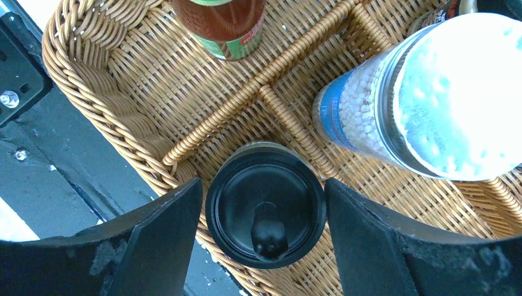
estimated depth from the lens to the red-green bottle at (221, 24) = 13cm
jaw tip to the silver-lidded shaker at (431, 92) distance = 9cm
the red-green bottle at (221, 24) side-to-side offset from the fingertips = 2cm left
